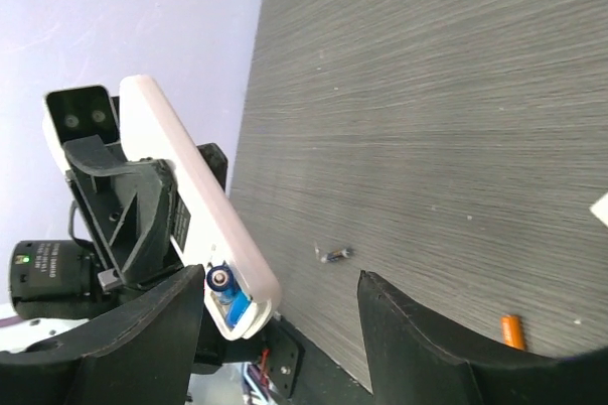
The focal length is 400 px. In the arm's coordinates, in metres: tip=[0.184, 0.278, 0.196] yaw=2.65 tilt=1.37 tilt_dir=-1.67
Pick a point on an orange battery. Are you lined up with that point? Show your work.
Orange battery: at (510, 321)
Where the gripper would land, going straight down: (551, 299)
Offset right in the image ≈ -0.022 m
Offset up in the image ≈ -0.013 m
Image right, in the arm's axes = (cos(yaw), sin(yaw)) = (cos(2.65), sin(2.65)) = (-0.882, 0.472)
Image up, in the arm's axes = (-sin(yaw), cos(yaw)) = (-0.472, -0.882)
Move = offset right * image right + offset up * image up = -0.022 * (-0.882, 0.472) + (-0.013) * (-0.472, -0.882) = (0.026, 0.001) m
New position = tip + move = (0.184, 0.278) + (0.026, 0.001) = (0.210, 0.279) m
Length of the move = sqrt(0.026^2 + 0.001^2) = 0.026 m
Lined up (within 0.02 m)? 0.026 >= 0.02, so no
